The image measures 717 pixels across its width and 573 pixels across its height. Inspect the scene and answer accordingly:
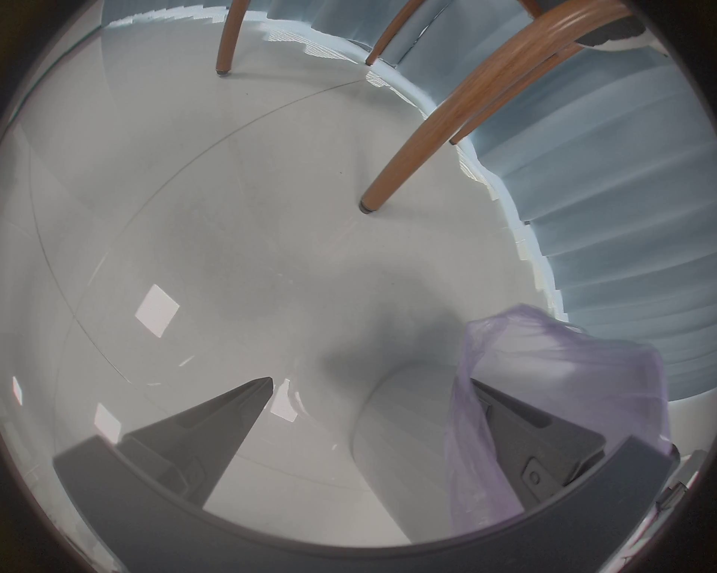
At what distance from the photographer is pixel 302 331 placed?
0.641 ft

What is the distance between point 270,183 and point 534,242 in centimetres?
81.0

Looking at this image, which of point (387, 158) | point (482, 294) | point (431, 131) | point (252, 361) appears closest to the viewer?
point (431, 131)

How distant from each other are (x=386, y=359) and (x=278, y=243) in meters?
0.187

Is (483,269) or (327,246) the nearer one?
(327,246)

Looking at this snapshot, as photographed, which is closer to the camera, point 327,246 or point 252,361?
point 252,361

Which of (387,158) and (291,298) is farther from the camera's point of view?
(387,158)

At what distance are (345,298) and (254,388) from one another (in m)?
0.153

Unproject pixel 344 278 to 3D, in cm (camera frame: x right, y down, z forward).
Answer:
(-1.6, -1.0, 22.6)

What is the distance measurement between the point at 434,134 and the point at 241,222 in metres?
0.210

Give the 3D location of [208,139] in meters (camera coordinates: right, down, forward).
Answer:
(-0.195, -0.193, 0.173)

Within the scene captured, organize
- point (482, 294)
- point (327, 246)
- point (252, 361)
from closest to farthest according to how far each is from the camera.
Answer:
1. point (252, 361)
2. point (327, 246)
3. point (482, 294)

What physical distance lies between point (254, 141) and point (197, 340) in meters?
0.253

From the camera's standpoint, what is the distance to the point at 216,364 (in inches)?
6.04

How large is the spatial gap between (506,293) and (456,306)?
0.220 m

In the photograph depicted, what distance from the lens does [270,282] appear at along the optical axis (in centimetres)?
19.0

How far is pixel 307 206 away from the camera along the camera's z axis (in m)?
0.221

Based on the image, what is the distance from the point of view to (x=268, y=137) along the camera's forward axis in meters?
0.211

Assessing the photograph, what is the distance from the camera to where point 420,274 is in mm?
280

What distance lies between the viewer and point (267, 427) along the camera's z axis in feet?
0.528

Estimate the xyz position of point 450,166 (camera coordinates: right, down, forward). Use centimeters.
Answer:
(22.4, -29.3, 39.6)

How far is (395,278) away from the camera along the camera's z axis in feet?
0.847

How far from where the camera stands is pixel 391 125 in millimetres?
330
